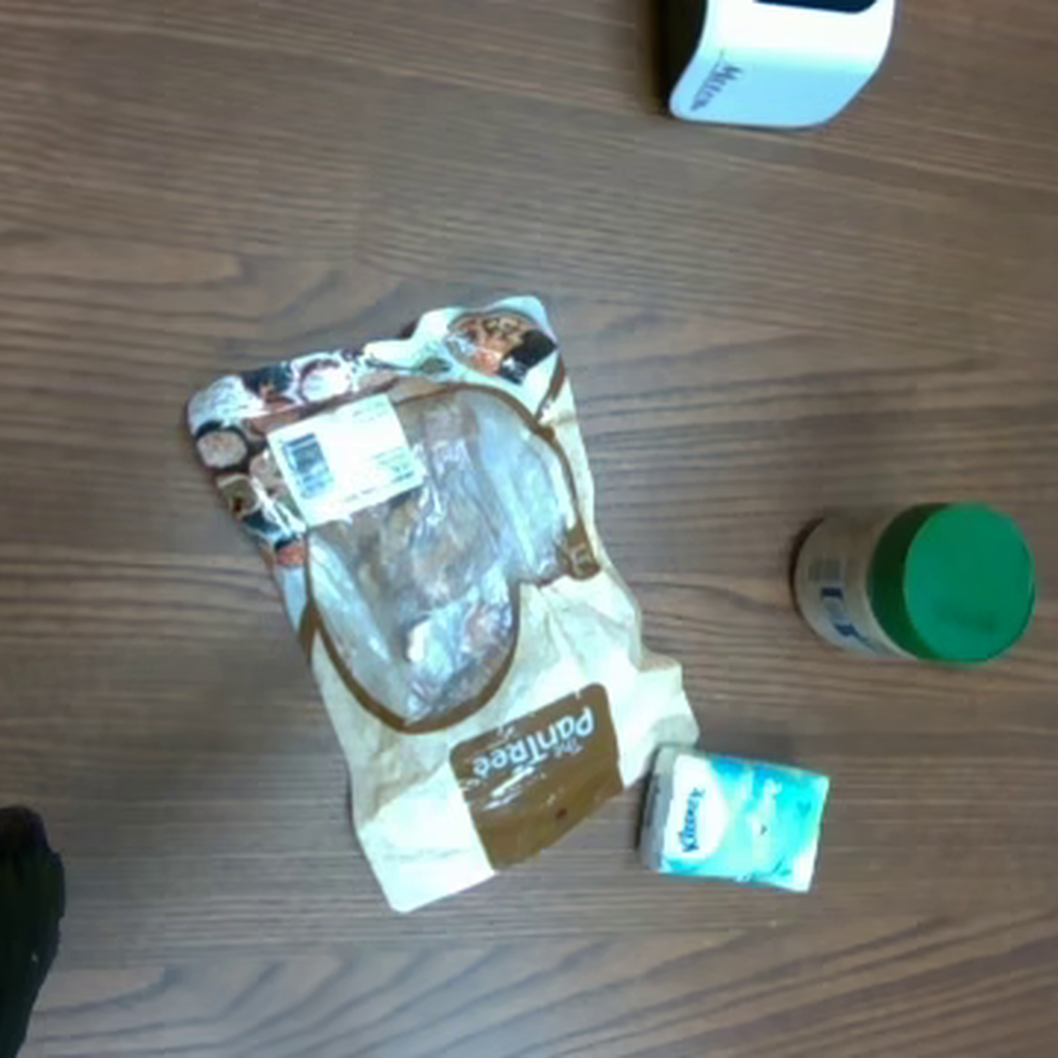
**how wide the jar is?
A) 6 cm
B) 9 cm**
A) 6 cm

